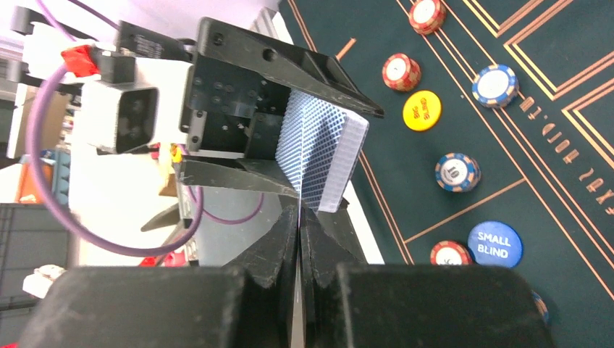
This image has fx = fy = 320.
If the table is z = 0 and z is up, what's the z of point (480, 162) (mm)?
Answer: 0 mm
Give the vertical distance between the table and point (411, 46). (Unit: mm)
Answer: 0 mm
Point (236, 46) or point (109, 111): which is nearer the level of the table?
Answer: Point (236, 46)
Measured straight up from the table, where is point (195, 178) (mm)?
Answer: 264 mm
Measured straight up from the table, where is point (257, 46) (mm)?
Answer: 255 mm
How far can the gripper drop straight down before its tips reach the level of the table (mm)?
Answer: 257 mm
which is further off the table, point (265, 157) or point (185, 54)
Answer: Point (185, 54)
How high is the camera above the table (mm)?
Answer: 355 mm
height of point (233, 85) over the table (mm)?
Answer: 252 mm
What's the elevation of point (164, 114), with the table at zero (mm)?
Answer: 287 mm
